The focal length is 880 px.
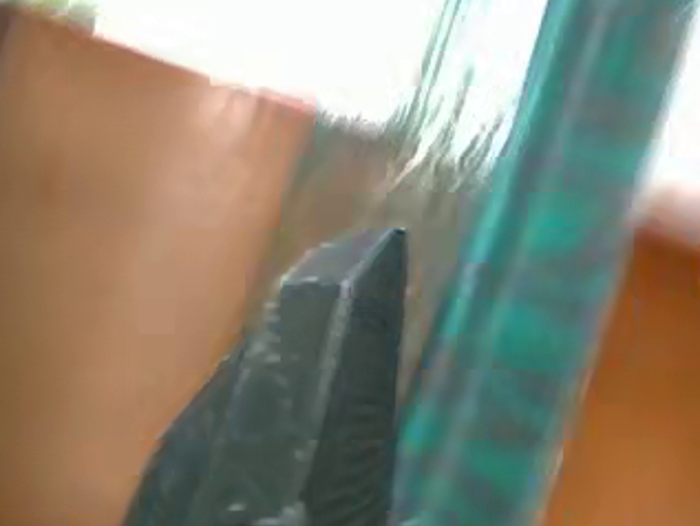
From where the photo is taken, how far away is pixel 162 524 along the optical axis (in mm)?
66

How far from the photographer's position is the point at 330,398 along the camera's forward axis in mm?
71

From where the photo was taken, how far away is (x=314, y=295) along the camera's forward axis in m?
0.080

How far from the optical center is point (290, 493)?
6.4 cm

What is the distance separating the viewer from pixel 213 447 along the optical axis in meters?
0.069

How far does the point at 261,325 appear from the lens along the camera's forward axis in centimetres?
7.8

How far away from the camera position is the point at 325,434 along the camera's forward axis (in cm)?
6.9
